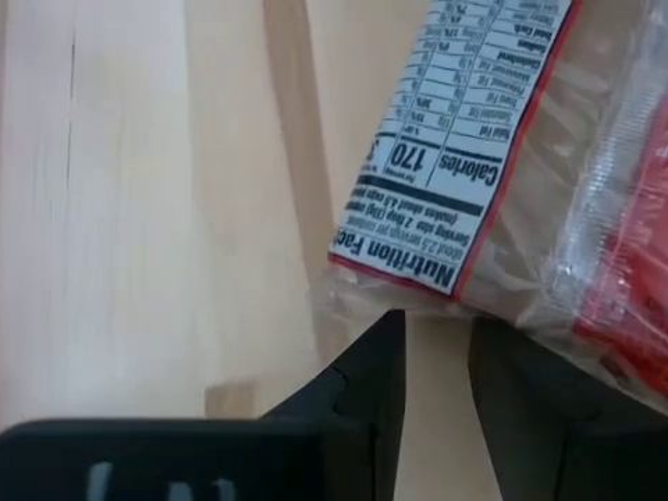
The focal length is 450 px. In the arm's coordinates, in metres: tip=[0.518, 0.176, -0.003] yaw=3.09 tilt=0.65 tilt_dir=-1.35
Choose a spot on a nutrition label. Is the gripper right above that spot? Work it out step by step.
Nutrition label: pixel (434, 166)
Where the gripper would land: (441, 329)
Gap right in the picture ≈ 0.002 m
Gap up in the picture ≈ 0.029 m
Picture right, in the arm's axes = (cos(yaw), sin(yaw)) = (cos(3.09), sin(3.09)) = (-0.999, 0.052)
Picture up, in the arm's axes = (-sin(yaw), cos(yaw)) = (-0.052, -0.999)
Move = gap right · picture right + gap up · picture up = 0.002 · (-0.999, 0.052) + 0.029 · (-0.052, -0.999) = (-0.004, -0.029) m
New position = tip + move = (0.518, 0.176) + (-0.004, -0.029) = (0.514, 0.147) m
Length of the move = √((-0.004)² + (-0.029)²) = 0.029 m
Lined up (within 0.02 m)? 0.029 ≥ 0.02, so no
